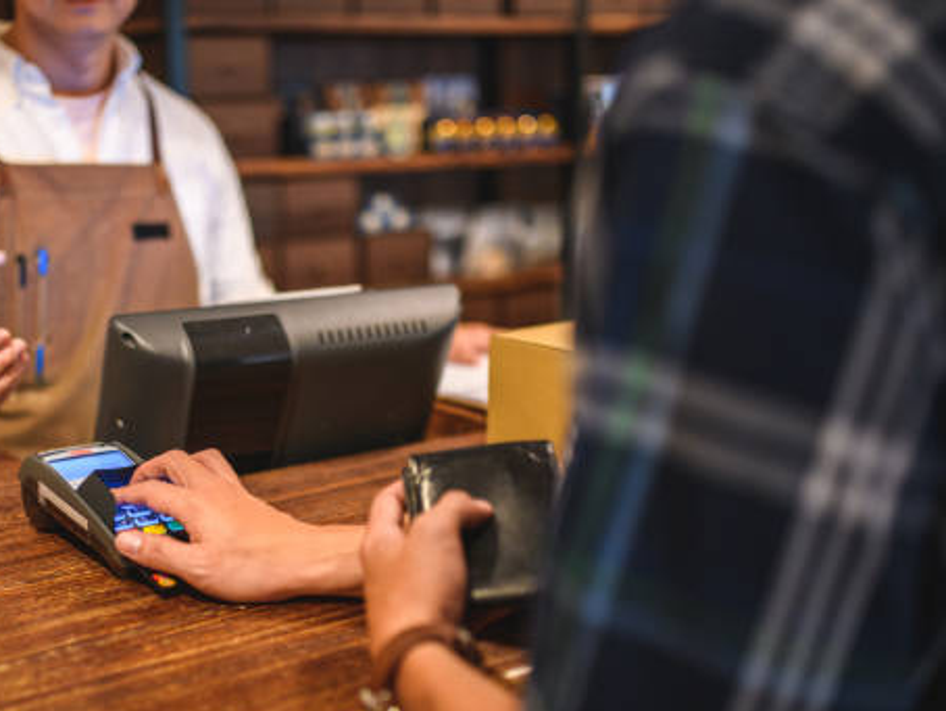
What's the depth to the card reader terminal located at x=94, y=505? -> 125.7 centimeters
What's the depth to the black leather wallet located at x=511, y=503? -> 112.7 centimeters
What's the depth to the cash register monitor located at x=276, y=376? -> 139.7 centimeters
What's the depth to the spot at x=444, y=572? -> 104.0 centimeters
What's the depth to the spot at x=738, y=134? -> 80.1 centimeters
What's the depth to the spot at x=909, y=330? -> 79.8 centimeters
